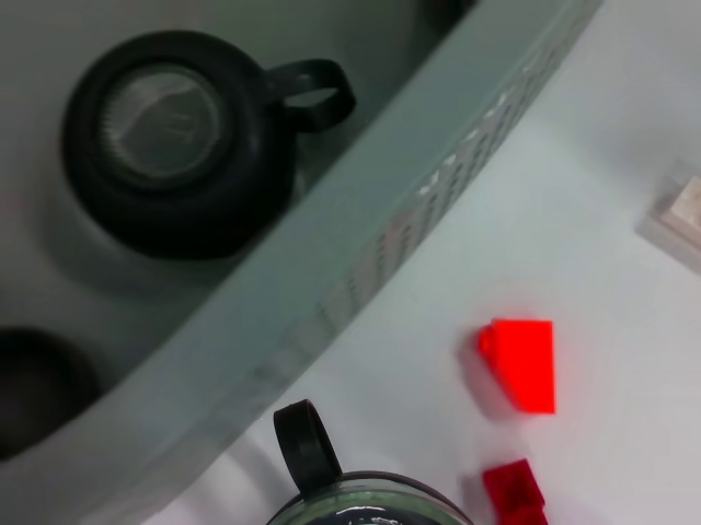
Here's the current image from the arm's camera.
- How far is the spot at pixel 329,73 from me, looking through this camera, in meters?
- 0.206 meters
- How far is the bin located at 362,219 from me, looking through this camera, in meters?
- 0.087 meters
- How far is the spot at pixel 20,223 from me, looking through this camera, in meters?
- 0.249 meters
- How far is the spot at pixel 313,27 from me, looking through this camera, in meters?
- 0.259 meters
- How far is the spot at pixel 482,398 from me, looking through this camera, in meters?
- 0.236 meters
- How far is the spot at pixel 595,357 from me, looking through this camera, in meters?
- 0.237 meters
